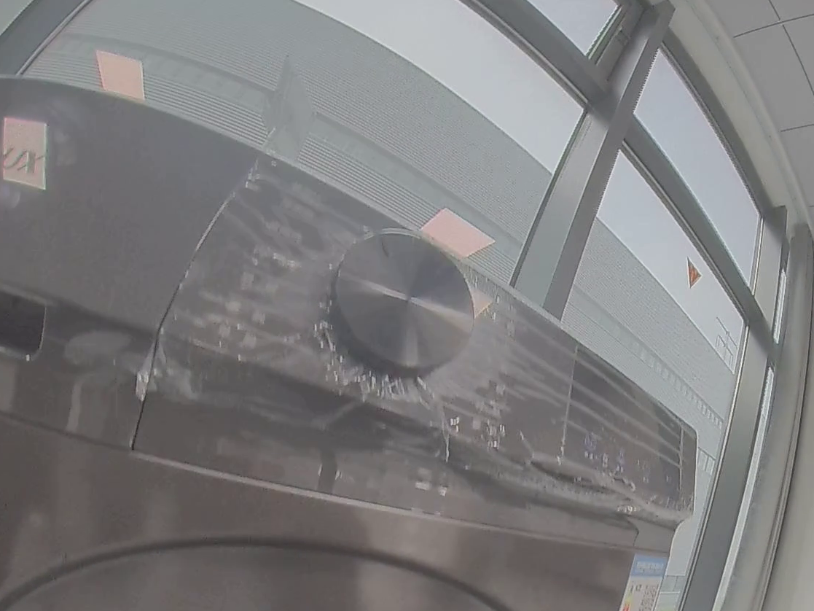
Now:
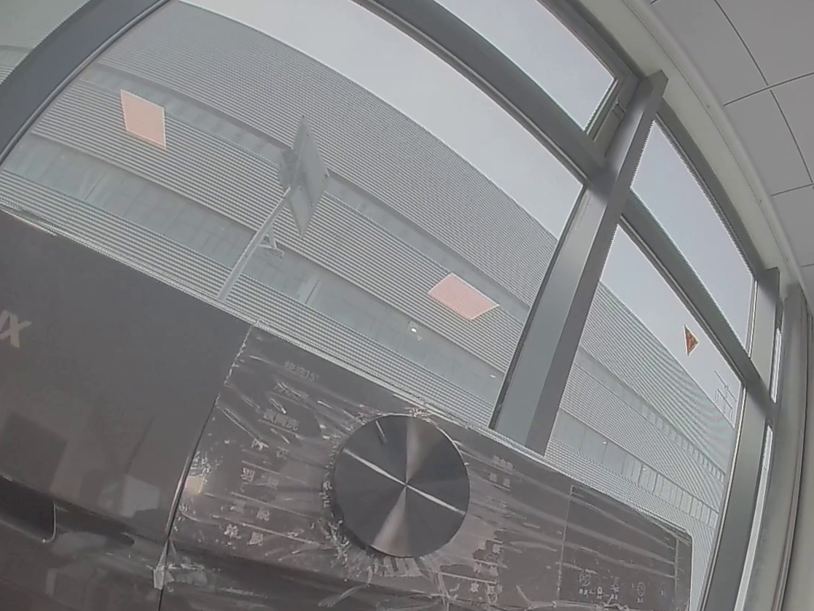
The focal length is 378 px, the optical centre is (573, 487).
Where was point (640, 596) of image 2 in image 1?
[645, 475]
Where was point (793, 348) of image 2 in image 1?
[797, 290]
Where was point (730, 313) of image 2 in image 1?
[734, 248]
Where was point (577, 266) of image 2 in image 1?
[575, 193]
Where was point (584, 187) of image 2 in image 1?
[584, 111]
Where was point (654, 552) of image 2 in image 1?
[659, 434]
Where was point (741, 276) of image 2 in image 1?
[747, 212]
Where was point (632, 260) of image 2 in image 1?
[633, 189]
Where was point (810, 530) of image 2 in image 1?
[808, 473]
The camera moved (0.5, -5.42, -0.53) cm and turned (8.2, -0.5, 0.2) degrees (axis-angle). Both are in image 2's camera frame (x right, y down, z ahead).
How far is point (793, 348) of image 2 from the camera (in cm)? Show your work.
In image 1: (797, 290)
Lens distortion: too large to triangulate
Depth by eye ≈ 220.8 cm
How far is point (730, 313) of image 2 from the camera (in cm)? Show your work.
In image 1: (734, 248)
Lens distortion: too large to triangulate
Depth by eye ≈ 197.1 cm
